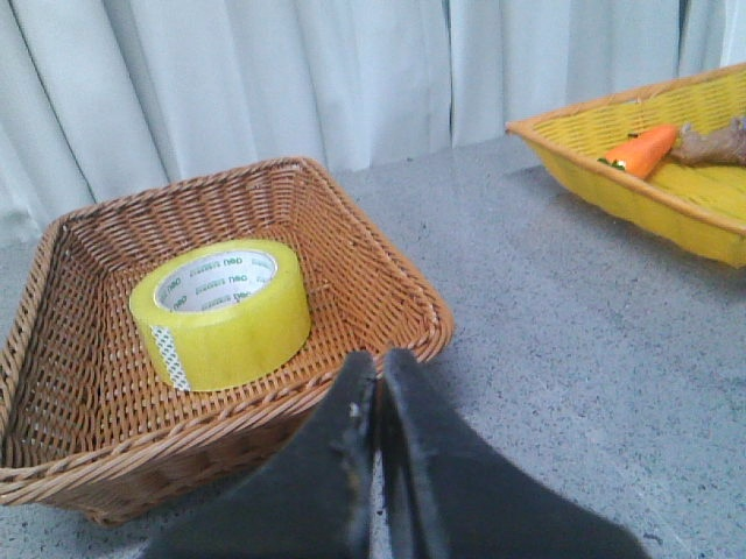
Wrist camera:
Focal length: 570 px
How wide must the gripper open to fit around the tape at column 222, row 315? In reality, the tape at column 222, row 315 is 10.4 centimetres wide.
How much distance separates the camera from the tape at column 222, row 315? The photo places the tape at column 222, row 315 at a depth of 33.9 centimetres.
Between the yellow basket at column 692, row 206 and the brown wicker basket at column 110, row 460, which is nearer the lens? Measured from the camera, the closer of the brown wicker basket at column 110, row 460 and the yellow basket at column 692, row 206 is the brown wicker basket.
